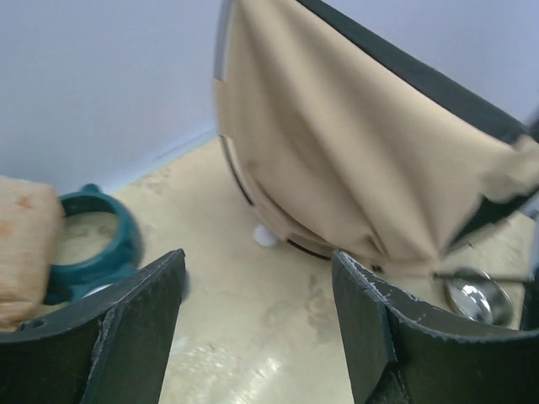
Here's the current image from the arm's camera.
How far is the fabric at <356, 164> laterally from where the fingertips are? Answer: right: 9.5cm
Tell me how far the end effector's fingertips are from the white pom-pom at <264, 237>. Answer: 44.1cm
How much reach is still needed along the approach axis to get level with the fabric at <356, 164>? Answer: 17.9cm
